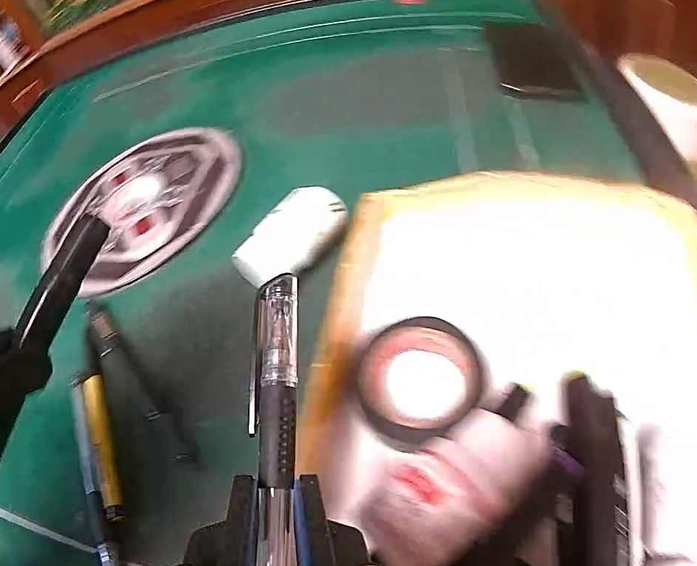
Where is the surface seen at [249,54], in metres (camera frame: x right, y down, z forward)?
(-0.106, -0.280, 0.486)

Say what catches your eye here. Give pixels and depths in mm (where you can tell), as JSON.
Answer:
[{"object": "white bottle", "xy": [447, 485], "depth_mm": 138}, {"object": "yellow pen", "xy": [101, 441], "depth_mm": 208}, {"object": "yellow-edged tray", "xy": [330, 331], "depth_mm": 192}, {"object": "black grip", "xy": [277, 432], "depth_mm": 120}, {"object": "black pen", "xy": [146, 389], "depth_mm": 233}, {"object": "clear pen", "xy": [94, 500]}]

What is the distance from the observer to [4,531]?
0.614ft

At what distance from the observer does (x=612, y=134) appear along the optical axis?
0.991ft

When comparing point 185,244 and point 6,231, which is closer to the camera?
point 185,244

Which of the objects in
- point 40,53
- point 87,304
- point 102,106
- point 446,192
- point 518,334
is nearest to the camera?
point 518,334

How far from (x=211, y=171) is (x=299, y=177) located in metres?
0.078

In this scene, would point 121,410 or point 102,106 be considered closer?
point 121,410

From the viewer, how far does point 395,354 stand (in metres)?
0.204

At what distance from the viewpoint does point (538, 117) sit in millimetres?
322

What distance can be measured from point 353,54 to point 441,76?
10.7 centimetres

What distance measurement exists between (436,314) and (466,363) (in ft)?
0.120

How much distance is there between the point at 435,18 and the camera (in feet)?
1.524

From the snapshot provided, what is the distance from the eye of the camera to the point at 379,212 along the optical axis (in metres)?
0.240

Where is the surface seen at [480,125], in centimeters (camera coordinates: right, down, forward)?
(10.3, -12.3, 32.4)

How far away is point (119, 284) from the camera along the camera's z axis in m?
0.290

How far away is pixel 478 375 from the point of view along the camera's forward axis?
189mm

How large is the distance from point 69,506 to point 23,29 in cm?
164.7
